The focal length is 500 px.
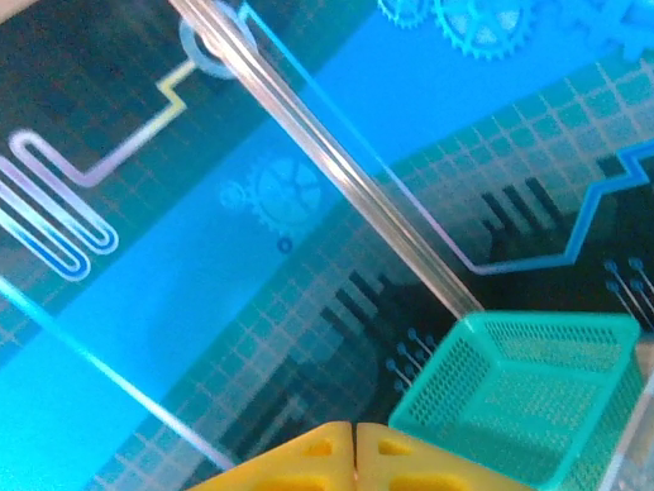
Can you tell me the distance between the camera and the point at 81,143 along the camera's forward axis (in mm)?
743

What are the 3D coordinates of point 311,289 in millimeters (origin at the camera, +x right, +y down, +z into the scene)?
(-26, 77, 866)

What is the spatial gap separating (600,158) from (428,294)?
460mm

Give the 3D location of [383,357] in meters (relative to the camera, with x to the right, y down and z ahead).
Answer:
(0.106, 0.208, 0.907)

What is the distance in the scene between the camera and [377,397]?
0.89 m

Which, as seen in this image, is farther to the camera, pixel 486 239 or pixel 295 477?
pixel 486 239

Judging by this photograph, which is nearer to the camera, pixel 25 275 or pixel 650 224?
pixel 650 224

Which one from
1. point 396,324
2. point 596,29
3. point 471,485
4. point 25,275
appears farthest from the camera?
point 396,324

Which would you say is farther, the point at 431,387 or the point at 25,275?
the point at 431,387

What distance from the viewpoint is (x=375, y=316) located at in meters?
0.91

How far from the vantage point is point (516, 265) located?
31.83 inches

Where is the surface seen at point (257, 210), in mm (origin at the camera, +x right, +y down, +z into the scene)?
(-116, -58, 844)

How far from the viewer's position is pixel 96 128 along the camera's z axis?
75.5cm

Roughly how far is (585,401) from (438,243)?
364 mm

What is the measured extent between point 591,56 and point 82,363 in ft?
2.43

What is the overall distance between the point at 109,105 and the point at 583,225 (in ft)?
2.32

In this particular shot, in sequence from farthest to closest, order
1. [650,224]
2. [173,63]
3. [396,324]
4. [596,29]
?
[396,324]
[173,63]
[650,224]
[596,29]

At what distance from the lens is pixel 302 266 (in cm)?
86.5

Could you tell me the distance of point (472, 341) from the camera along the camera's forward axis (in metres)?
0.87

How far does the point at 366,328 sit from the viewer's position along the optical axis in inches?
35.41

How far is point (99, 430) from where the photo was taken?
2.303 feet

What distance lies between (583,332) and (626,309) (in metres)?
0.10

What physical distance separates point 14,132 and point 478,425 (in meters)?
0.83
